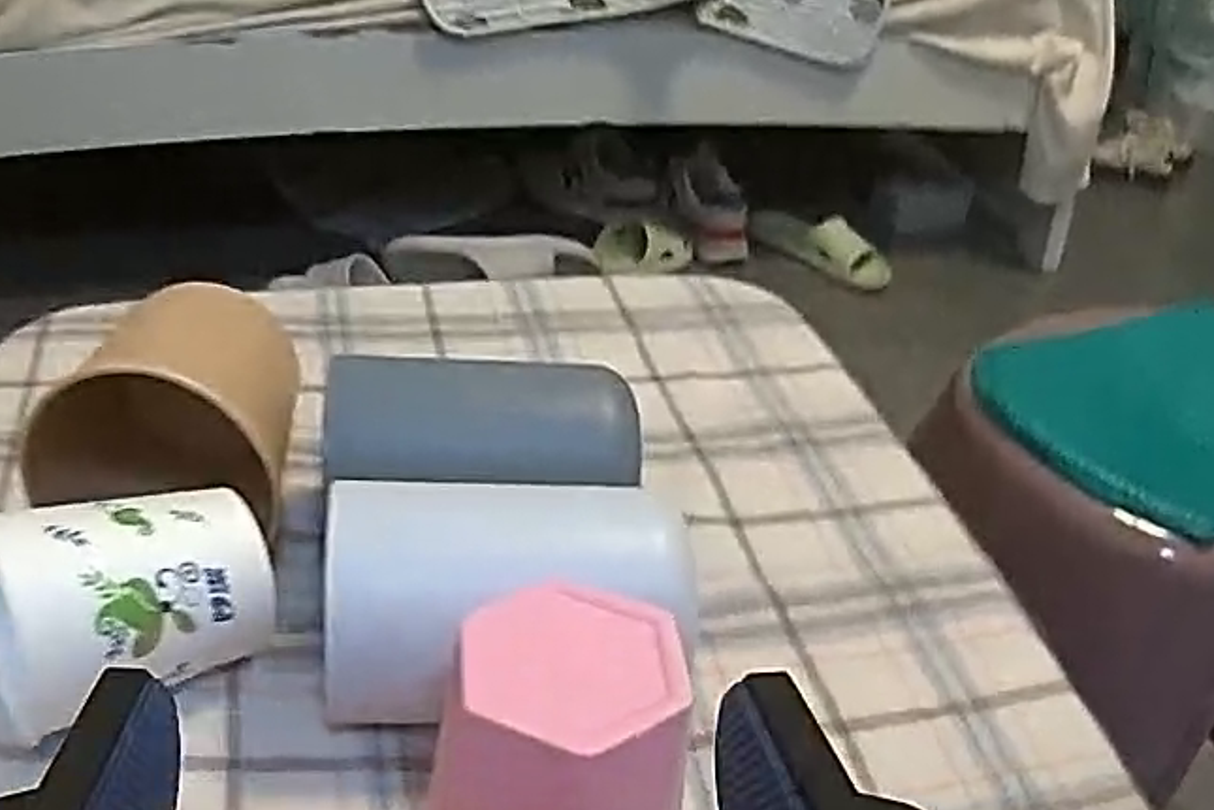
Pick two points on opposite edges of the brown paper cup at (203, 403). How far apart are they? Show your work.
True span ≈ 7.7 cm
Opposite edges: (56, 385), (292, 414)
Apparent span = √((292 − 56)² + (414 − 385)²) = 238 px
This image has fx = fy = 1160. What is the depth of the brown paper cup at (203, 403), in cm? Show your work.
Depth = focal length × true span / apparent span = 1160 × 7.7 / 238 = 37.5 cm
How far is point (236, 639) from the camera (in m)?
0.34
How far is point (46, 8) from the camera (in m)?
1.32
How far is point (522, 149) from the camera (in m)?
1.85
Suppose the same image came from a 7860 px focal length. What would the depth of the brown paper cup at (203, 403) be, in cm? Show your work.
Depth = focal length × true span / apparent span = 7860 × 7.7 / 238 = 254.3 cm
